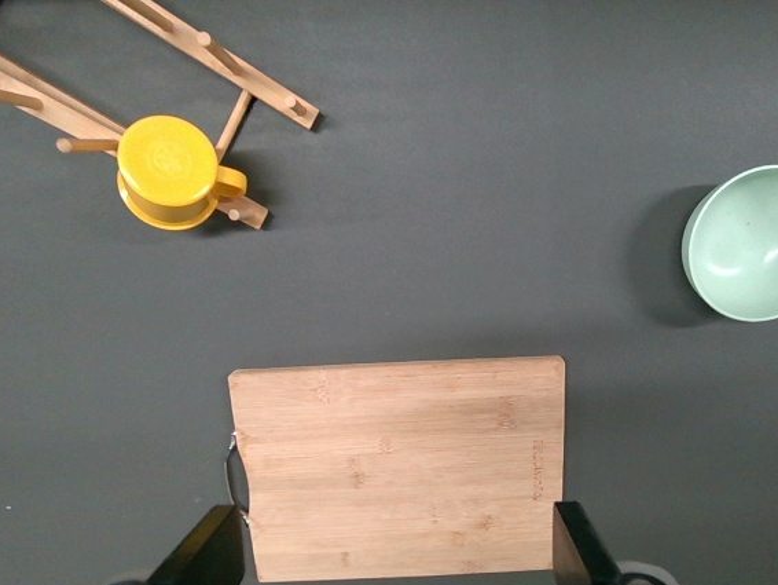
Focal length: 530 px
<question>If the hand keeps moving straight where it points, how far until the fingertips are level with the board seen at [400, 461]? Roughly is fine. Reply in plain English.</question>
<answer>The forward offset of the board seen at [400, 461] from the gripper's fingertips along the gripper's axis is 37 centimeters.</answer>
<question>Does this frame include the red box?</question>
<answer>no</answer>
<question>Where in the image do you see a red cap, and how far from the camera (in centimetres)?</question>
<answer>There isn't a red cap in this view.</answer>
